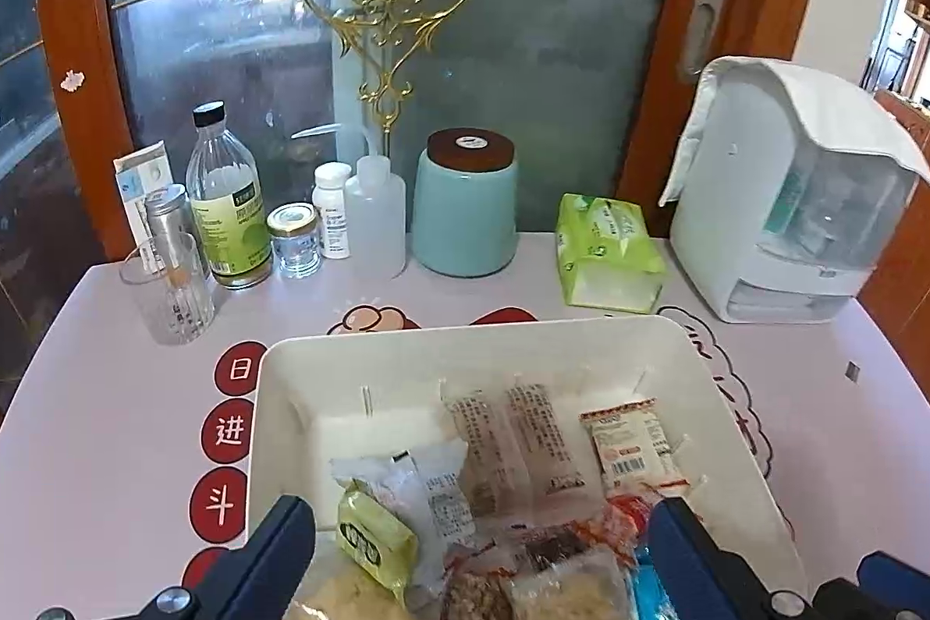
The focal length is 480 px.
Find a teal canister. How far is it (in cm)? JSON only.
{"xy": [467, 169], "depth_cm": 41.7}
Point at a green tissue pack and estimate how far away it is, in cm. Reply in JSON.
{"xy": [610, 263], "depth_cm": 45.1}
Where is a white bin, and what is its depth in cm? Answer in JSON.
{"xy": [359, 394], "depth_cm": 36.2}
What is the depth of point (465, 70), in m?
0.444
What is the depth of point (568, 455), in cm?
32.4
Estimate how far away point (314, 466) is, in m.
0.347
